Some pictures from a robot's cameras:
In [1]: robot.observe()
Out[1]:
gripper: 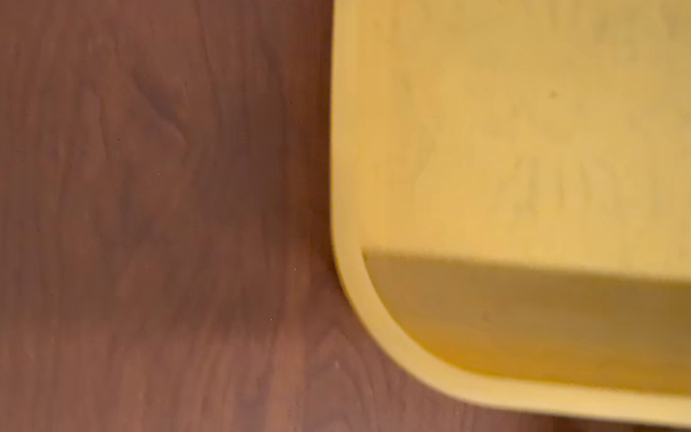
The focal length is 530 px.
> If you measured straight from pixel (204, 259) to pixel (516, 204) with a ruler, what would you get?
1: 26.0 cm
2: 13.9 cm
2
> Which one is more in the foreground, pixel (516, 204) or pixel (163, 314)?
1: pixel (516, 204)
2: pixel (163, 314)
2
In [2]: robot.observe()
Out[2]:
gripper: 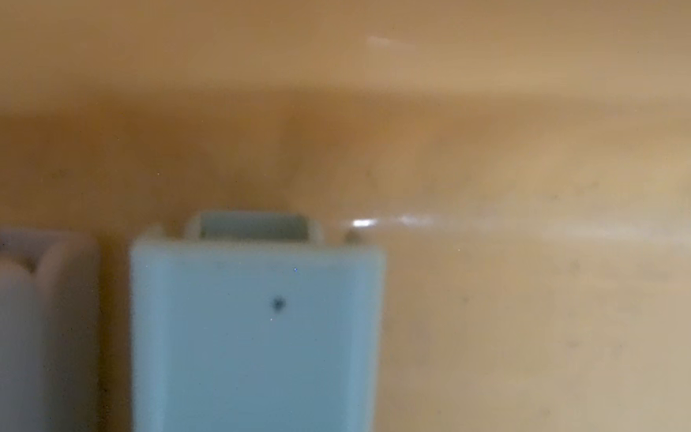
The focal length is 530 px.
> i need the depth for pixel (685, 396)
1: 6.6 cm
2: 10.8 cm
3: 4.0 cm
2
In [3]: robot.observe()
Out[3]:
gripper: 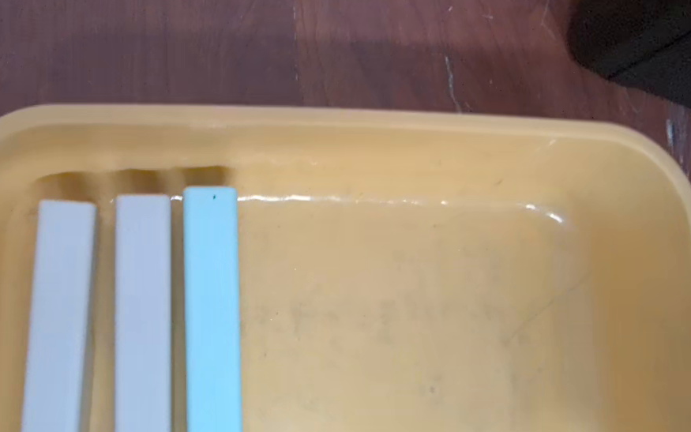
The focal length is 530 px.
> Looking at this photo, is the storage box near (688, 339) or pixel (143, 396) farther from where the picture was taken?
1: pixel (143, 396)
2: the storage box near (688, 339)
2
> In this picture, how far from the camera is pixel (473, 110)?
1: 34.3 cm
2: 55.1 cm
1
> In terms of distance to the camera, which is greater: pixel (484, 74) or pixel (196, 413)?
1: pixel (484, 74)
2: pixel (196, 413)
1
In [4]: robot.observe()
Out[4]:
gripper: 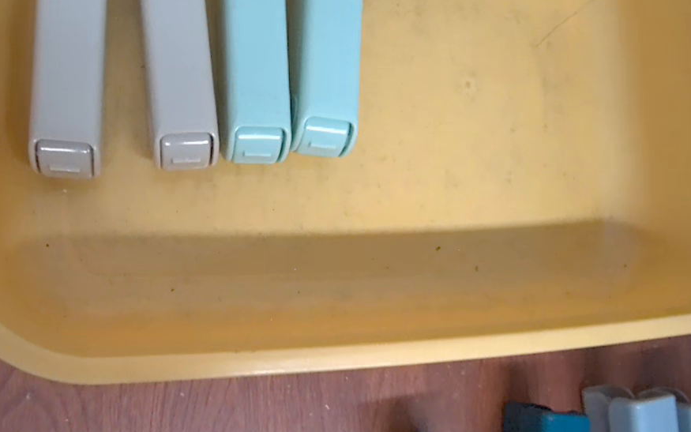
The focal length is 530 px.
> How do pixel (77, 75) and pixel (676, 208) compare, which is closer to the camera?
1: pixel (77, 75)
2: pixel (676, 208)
1
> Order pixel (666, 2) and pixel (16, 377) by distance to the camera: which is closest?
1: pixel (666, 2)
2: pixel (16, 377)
2
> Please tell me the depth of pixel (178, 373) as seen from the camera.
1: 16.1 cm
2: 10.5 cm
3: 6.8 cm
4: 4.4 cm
1
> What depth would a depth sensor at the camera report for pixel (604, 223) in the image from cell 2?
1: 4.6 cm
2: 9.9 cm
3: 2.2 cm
2
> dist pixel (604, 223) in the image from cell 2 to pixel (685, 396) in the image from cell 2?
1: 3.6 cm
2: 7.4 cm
1
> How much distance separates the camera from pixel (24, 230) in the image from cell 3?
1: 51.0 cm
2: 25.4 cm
2
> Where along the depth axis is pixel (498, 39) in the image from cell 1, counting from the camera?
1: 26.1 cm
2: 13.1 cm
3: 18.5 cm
1
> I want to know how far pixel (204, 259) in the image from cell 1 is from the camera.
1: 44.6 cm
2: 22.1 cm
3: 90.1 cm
2
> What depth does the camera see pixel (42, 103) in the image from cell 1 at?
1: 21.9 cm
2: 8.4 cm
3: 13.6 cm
1
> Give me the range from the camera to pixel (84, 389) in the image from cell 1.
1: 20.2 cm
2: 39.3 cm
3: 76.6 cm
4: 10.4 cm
1
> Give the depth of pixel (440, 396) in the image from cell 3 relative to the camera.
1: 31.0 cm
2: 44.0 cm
1
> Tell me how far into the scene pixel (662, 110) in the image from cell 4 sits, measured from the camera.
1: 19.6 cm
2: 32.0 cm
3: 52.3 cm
2
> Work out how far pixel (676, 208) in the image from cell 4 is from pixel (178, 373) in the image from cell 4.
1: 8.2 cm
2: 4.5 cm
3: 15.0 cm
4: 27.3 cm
4
